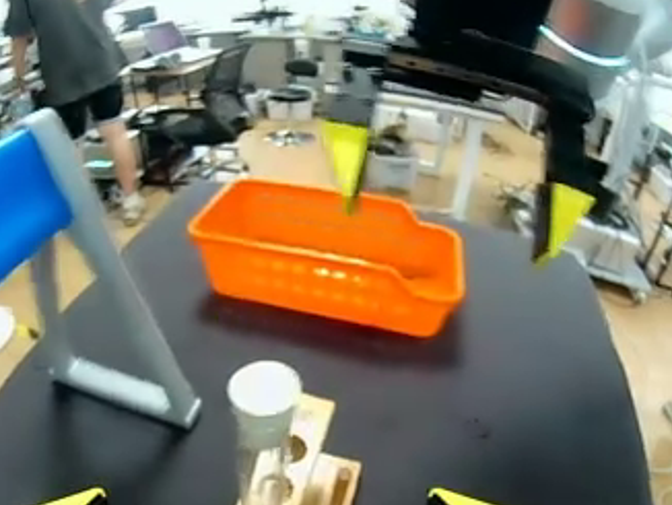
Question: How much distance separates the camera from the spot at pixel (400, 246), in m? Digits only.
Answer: 0.56

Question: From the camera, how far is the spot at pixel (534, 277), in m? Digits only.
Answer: 0.61

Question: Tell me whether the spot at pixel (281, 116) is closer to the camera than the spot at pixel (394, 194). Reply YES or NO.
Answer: NO

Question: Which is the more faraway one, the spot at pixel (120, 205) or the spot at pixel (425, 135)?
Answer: spot at pixel (425, 135)

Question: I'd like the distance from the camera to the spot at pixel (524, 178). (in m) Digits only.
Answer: 3.20

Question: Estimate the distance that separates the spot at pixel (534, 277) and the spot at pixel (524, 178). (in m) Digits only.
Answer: 2.93

